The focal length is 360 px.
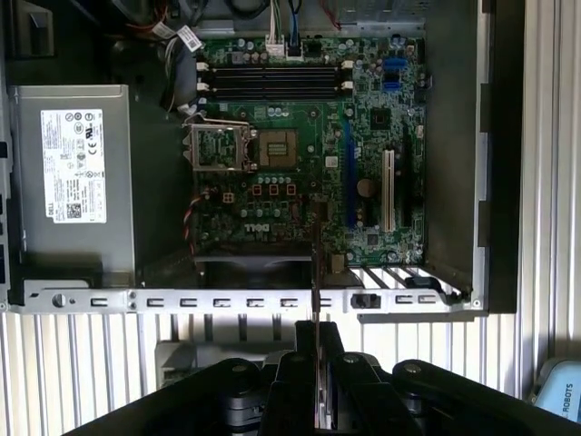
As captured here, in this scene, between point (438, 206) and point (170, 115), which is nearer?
point (170, 115)

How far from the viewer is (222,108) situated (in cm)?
38.3

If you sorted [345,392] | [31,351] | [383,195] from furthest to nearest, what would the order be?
[31,351] → [383,195] → [345,392]

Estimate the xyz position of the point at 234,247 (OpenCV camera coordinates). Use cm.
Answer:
(-4.8, 2.2, 30.7)

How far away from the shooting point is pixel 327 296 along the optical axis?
0.769ft

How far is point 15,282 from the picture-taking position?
0.240m

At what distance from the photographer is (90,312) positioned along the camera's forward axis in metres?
0.236

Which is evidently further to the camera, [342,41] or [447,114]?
[342,41]

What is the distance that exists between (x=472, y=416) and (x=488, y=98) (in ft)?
0.690

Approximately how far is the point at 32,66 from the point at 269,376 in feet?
0.942

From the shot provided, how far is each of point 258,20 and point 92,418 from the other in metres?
0.492

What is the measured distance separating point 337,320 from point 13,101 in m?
0.351

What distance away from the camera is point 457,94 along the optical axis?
0.313m

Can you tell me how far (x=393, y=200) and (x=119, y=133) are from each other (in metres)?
0.266

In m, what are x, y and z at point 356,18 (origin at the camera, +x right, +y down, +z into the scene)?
(0.069, -0.214, 0.375)

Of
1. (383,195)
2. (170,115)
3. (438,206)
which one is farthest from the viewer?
(383,195)

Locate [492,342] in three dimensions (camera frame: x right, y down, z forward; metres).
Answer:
(0.233, 0.140, 0.411)

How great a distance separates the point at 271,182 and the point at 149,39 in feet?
0.621

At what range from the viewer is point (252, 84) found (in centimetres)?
37.7

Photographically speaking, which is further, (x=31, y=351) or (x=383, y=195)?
(x=31, y=351)

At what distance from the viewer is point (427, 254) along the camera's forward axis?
15.28 inches

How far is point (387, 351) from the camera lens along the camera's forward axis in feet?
1.347

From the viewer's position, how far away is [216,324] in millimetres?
408
